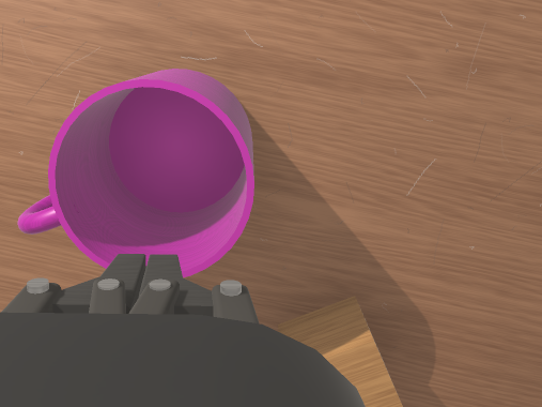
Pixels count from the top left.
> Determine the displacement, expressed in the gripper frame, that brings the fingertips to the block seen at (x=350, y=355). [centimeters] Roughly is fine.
9 cm right, 10 cm down, 12 cm forward.
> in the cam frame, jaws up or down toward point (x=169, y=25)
Up.
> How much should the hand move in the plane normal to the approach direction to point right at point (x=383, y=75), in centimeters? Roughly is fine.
11 cm right, 4 cm up.
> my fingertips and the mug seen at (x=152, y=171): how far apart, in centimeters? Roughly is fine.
18 cm.
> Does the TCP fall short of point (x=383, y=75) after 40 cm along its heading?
No.
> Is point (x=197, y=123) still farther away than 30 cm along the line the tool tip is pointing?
No.
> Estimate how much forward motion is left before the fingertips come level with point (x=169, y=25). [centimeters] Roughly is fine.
18 cm.
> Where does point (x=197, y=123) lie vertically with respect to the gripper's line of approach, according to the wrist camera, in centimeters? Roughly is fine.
2 cm up.
